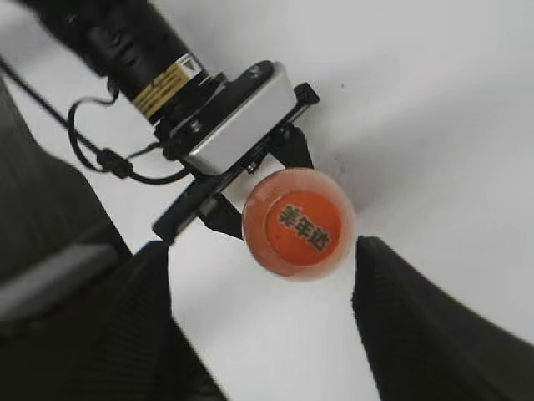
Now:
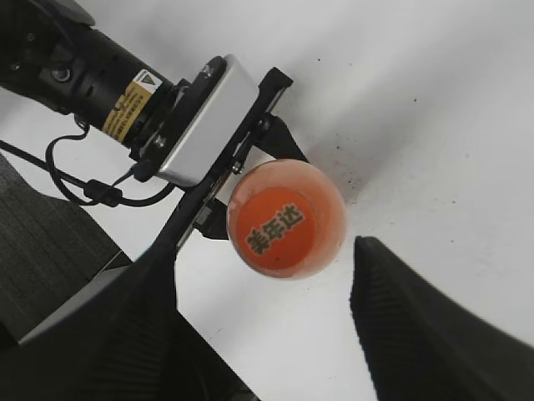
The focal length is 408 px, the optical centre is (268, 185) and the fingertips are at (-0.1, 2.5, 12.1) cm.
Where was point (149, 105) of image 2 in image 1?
[185, 89]
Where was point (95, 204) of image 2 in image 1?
[104, 172]
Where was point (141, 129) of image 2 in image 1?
[172, 110]
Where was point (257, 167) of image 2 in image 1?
[278, 171]
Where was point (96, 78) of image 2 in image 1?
[142, 50]
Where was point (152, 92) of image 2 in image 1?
[190, 77]
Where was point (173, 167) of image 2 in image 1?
[203, 153]
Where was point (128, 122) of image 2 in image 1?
[161, 100]
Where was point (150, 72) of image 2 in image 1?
[193, 58]
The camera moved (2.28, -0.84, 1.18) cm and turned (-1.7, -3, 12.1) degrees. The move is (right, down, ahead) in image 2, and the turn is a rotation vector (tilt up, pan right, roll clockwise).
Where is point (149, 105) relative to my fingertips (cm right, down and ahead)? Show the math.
Same point in image 1: (185, 89)
Lens distortion: small
Corrected for the turn = (185, 89) rotated by (1.7, 3, -12.1) degrees = (187, 95)
Parallax in x = 187 - 149 = 38 px
Pixels from centre = 187 - 268 = -81 px
Depth = (focal length * move right - pixels from centre * move ahead) / parallax = (408 * 2.28 - (-81) * 1.18) / 38 = (930.24 - (-95.58)) / 38 = 1025.82 / 38 = 27.0 cm
Right of the camera = (x - centre x) * depth / focal length = (149 - 268) * 27.0 / 408 = -7.9 cm
Down from the camera = (y - centre y) * depth / focal length = (105 - 185) * 27.0 / 408 = -5.3 cm
From the fingertips = (right, down, depth) - fingertips = (-7.9, -5.3, 27.0) - (-0.1, 2.5, 12.1) = (-7.8, -7.8, 14.9) cm
Is that point where the fingertips would close? no
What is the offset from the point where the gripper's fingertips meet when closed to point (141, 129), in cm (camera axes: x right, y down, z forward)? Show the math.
Same point in image 1: (172, 110)
Lens distortion: small
Corrected for the turn = (172, 110) rotated by (1.7, 3, -12.1) degrees = (179, 118)
Parallax in x = 179 - 141 = 38 px
Pixels from centre = 179 - 268 = -89 px
Depth = (focal length * move right - pixels from centre * move ahead) / parallax = (408 * 2.28 - (-89) * 1.18) / 38 = (930.24 - (-105.02)) / 38 = 1035.26 / 38 = 27.2 cm
Right of the camera = (x - centre x) * depth / focal length = (141 - 268) * 27.2 / 408 = -8.5 cm
Down from the camera = (y - centre y) * depth / focal length = (129 - 185) * 27.2 / 408 = -3.7 cm
From the fingertips = (right, down, depth) - fingertips = (-8.5, -3.7, 27.2) - (-0.1, 2.5, 12.1) = (-8.4, -6.2, 15.1) cm
Is that point where the fingertips would close? no
